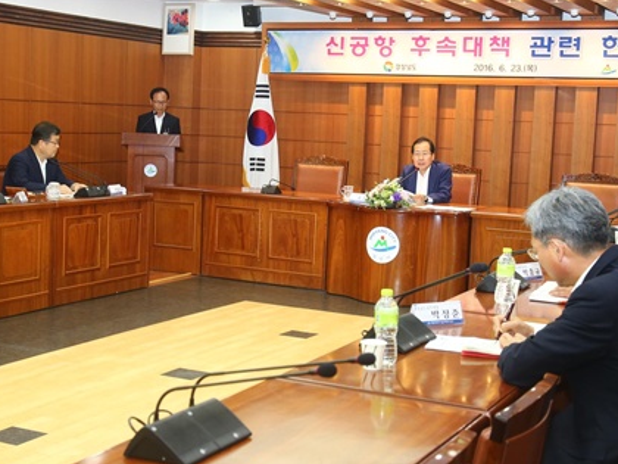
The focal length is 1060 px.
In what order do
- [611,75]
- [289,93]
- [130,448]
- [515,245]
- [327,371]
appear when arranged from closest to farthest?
[130,448], [327,371], [515,245], [611,75], [289,93]

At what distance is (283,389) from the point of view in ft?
9.67

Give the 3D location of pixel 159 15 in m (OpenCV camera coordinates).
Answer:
(-1.71, -2.47, 12.18)

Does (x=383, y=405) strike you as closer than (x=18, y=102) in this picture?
Yes

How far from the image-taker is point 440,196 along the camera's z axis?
27.8ft

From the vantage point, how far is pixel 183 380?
566 cm

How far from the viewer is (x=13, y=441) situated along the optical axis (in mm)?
4626

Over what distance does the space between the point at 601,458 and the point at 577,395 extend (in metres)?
0.18

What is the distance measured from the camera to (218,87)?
1220cm

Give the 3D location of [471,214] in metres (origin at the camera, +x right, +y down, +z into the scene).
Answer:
(1.23, -0.13, 8.04)

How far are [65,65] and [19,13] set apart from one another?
792 millimetres

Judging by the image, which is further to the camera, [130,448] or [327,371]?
[327,371]

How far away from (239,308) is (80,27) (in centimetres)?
450

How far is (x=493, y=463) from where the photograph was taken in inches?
80.8

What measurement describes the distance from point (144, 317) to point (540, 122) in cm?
470

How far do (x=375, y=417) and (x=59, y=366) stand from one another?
3641 millimetres

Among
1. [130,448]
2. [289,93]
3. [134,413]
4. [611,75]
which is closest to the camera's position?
[130,448]

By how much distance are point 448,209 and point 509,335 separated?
4.56 m

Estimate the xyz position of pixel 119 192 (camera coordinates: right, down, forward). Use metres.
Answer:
(-1.48, -0.31, 8.33)

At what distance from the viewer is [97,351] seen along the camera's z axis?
20.9 feet

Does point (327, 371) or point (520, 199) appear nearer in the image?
point (327, 371)

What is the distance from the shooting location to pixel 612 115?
33.2 feet

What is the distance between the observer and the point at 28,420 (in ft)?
16.1
